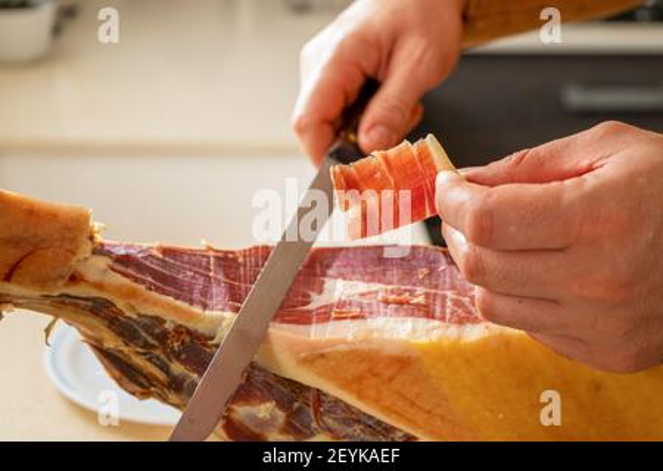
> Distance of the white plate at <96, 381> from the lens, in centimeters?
116.5 centimeters.
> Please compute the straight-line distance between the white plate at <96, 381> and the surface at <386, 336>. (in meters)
0.253 meters.
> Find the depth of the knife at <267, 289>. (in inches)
39.6 inches.
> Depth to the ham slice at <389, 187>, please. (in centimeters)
96.3 centimeters.
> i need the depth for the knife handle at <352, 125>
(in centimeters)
124.1 centimeters.
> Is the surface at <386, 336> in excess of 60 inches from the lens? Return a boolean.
False
